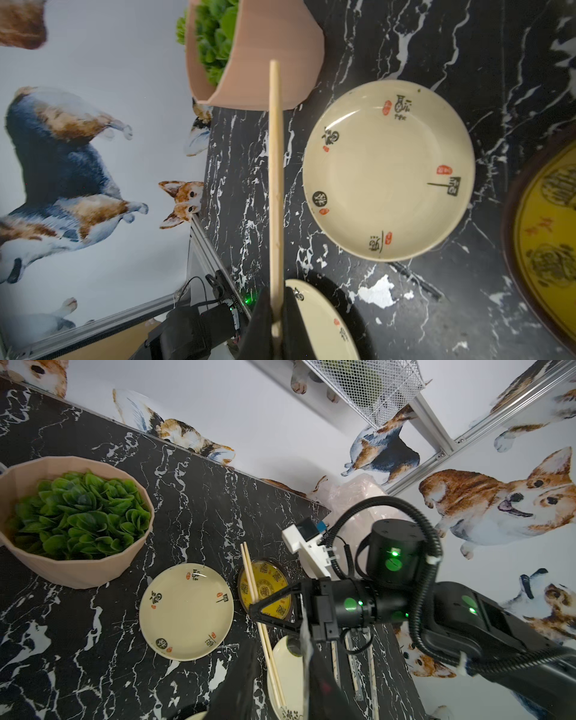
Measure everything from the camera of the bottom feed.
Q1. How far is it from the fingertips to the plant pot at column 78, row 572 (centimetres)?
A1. The gap is 25.6 centimetres.

